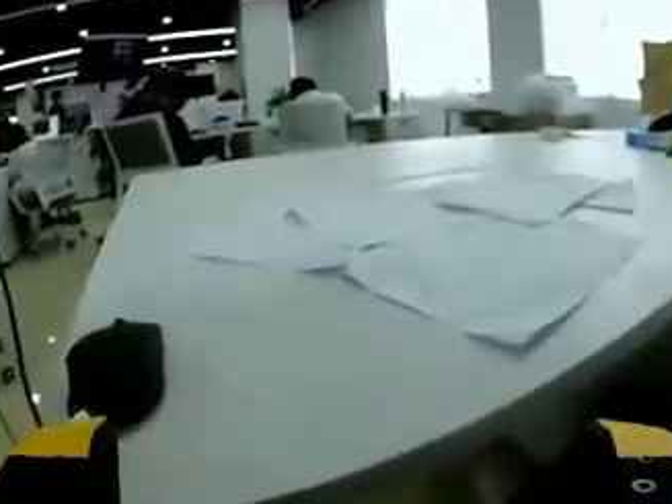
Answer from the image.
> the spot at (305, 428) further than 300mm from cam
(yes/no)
No
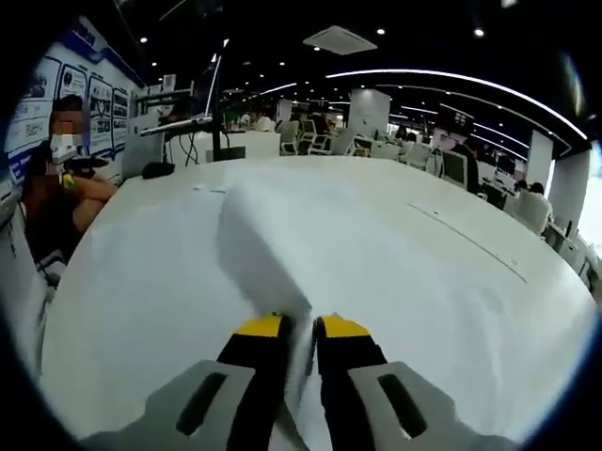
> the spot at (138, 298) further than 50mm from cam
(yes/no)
Yes
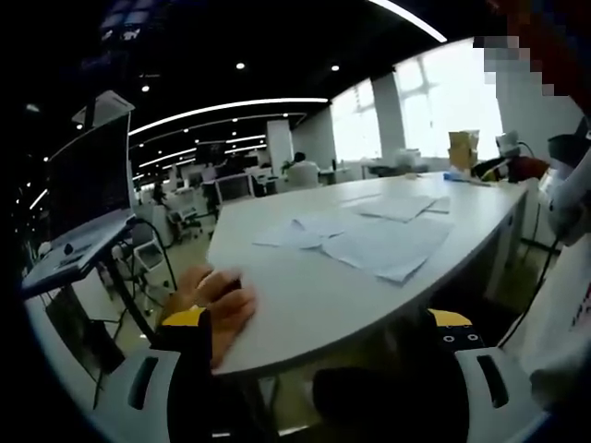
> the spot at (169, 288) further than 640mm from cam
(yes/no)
Yes
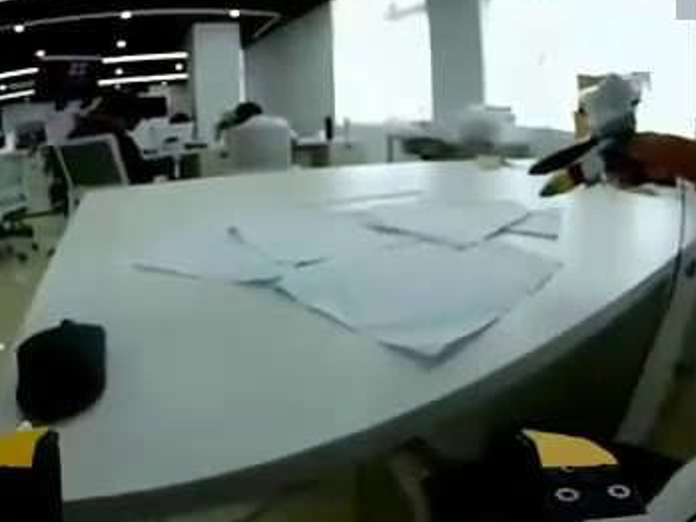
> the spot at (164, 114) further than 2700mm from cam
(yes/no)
Yes
